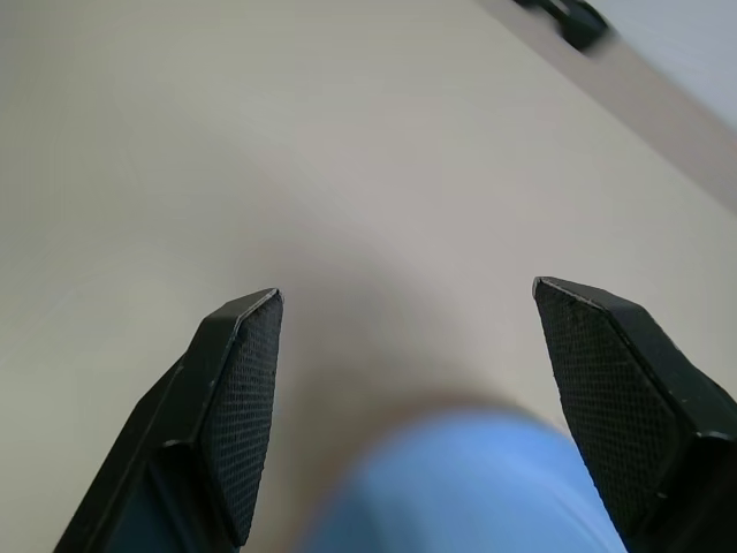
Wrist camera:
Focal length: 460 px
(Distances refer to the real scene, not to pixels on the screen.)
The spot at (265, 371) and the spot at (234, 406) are 0.7 inches apart.
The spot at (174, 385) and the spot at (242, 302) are 1.1 inches apart.
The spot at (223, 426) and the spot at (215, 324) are 0.7 inches apart.
